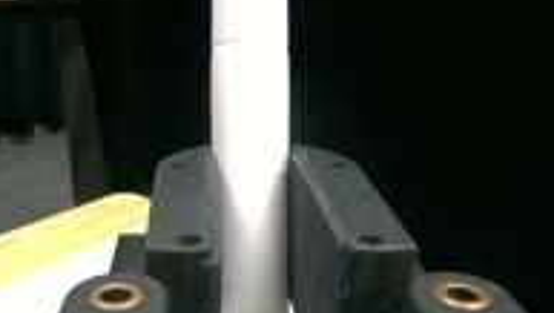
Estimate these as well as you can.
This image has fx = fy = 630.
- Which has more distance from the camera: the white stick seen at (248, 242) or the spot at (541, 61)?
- the spot at (541, 61)
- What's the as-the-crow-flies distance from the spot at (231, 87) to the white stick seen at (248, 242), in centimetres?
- 2.4 centimetres
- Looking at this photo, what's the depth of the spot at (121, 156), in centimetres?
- 133.2 centimetres
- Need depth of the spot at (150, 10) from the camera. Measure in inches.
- 48.7 inches
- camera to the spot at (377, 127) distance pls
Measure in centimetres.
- 84.9 centimetres
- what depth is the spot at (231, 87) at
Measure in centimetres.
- 9.6 centimetres
